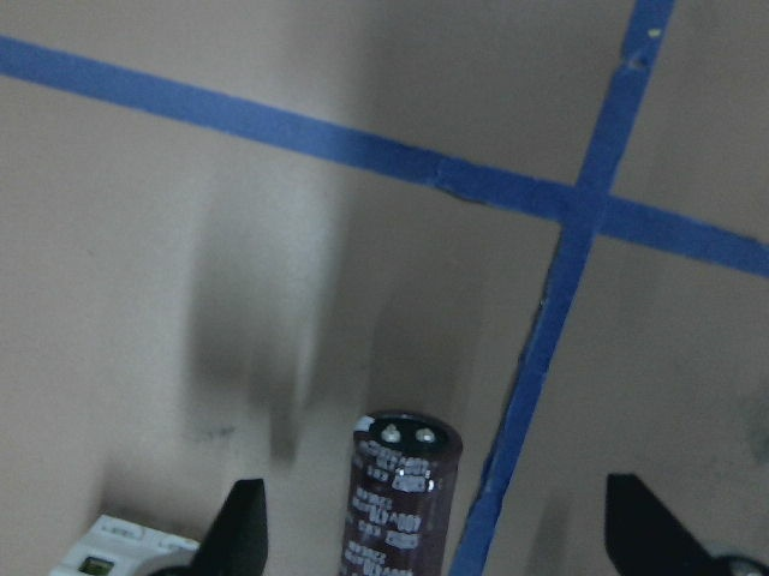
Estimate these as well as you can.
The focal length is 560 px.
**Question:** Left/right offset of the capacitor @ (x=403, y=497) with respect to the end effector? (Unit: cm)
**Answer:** left 0.8 cm

